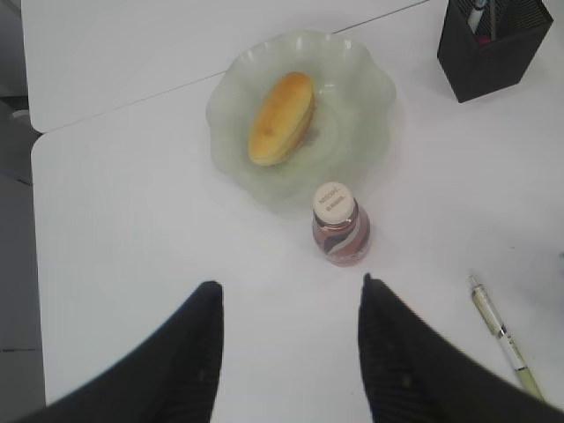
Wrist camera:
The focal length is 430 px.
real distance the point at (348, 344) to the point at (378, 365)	38.3 centimeters
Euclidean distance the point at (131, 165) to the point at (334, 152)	27.0 centimeters
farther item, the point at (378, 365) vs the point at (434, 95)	the point at (434, 95)
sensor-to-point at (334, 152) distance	52.7 centimeters
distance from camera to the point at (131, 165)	58.0 centimeters
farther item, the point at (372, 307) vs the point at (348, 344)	the point at (348, 344)
